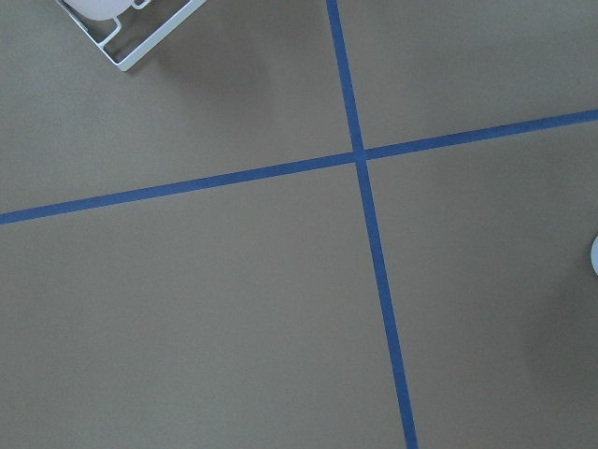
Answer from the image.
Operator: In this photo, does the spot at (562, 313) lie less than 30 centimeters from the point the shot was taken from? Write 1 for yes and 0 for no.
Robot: 0
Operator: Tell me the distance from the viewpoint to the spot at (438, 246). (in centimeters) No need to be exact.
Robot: I'd estimate 39 centimeters.
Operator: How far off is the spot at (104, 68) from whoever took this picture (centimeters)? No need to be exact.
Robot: It's roughly 41 centimeters from the lens.
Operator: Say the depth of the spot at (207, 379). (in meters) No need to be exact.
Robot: It's 0.39 meters away.
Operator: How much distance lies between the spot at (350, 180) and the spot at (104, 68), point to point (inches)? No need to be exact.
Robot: That's roughly 10 inches.
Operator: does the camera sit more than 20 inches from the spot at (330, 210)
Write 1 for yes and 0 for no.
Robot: 0
